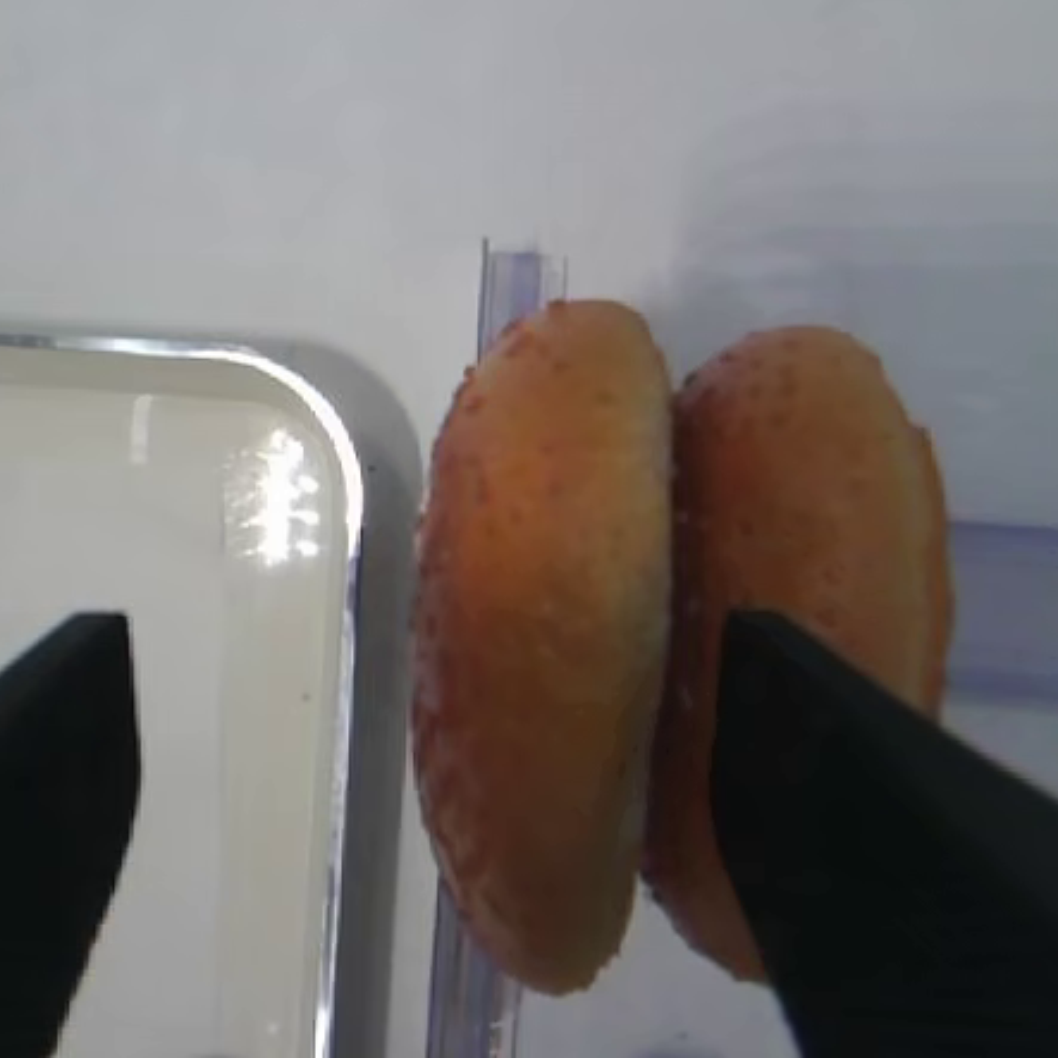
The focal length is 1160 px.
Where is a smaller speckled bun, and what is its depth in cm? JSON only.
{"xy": [545, 526], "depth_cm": 12.7}
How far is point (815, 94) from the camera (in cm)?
22.4
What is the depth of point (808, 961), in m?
0.10
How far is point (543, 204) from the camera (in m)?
0.23
